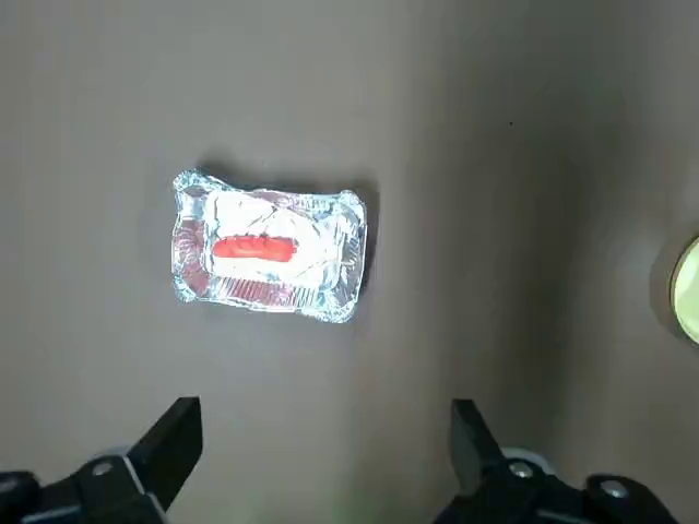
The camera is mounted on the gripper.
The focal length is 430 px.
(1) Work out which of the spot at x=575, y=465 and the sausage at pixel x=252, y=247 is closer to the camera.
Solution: sausage at pixel x=252, y=247
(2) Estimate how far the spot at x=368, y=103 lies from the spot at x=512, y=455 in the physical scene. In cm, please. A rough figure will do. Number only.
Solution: 52
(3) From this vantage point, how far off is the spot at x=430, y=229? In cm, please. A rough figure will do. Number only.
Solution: 53
